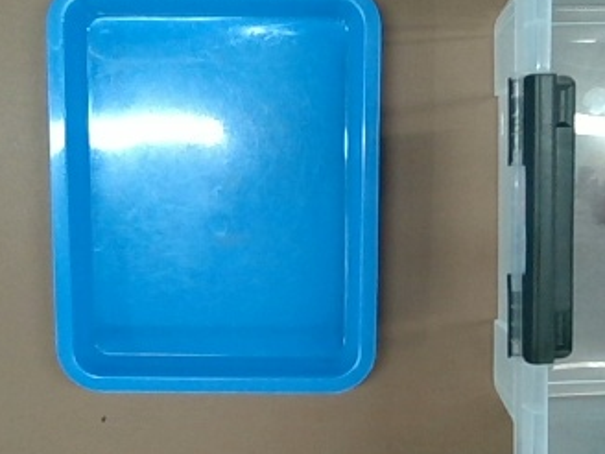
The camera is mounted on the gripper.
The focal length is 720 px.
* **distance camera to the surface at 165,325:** 0.62 m
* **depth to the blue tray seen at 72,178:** 0.59 m
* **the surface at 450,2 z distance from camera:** 0.60 m
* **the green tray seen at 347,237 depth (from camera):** Green tray not found
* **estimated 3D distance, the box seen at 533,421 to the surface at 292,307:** 0.24 m
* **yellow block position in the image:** Not visible
